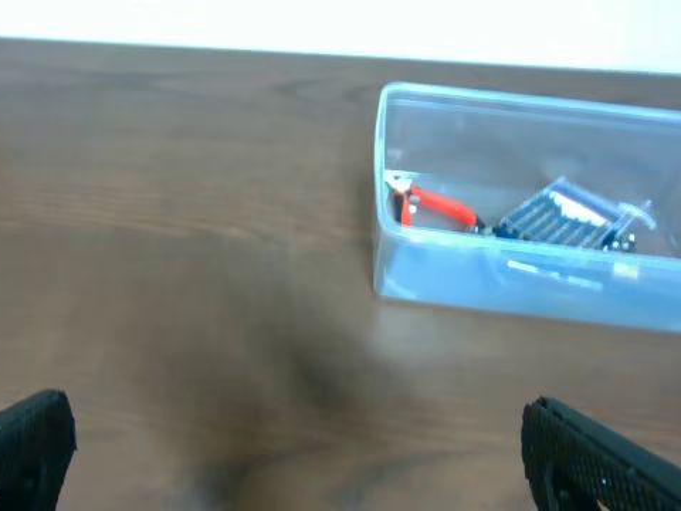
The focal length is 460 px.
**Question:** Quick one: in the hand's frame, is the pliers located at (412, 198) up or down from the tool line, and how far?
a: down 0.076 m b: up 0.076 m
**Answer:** a

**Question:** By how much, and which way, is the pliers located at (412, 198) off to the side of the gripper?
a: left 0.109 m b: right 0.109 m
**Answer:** b

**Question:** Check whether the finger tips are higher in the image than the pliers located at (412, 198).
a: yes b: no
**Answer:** b

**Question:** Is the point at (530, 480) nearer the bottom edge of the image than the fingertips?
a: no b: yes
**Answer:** b

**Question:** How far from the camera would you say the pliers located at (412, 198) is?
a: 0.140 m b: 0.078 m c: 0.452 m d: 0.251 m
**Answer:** c

